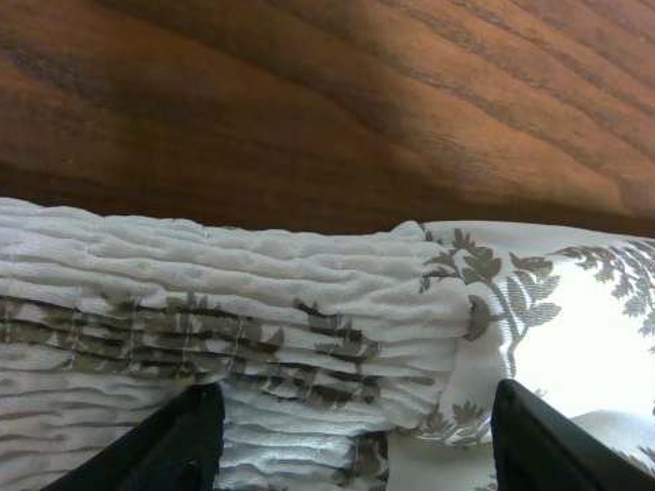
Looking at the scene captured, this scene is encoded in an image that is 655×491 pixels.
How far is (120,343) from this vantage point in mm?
84

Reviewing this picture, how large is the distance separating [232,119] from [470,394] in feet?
0.273

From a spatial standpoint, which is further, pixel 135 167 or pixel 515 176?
pixel 515 176

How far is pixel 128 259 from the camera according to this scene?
0.085m

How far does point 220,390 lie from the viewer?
3.65 inches

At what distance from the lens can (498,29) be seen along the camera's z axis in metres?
0.126

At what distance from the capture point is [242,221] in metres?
0.103

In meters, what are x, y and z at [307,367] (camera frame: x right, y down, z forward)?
(-0.004, 0.025, 0.092)

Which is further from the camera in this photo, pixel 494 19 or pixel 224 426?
pixel 494 19

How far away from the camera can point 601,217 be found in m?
0.146

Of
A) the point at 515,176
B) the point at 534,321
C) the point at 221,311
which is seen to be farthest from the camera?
the point at 515,176

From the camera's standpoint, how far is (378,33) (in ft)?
0.368

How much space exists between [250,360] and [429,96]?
82mm

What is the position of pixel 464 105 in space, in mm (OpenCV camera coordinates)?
(39, -39, 123)

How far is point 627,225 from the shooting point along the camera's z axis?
0.495 feet

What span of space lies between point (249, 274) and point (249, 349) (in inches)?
0.59

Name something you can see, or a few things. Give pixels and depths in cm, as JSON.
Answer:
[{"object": "fabric", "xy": [250, 300], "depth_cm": 8.8}]

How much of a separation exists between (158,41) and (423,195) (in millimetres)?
73
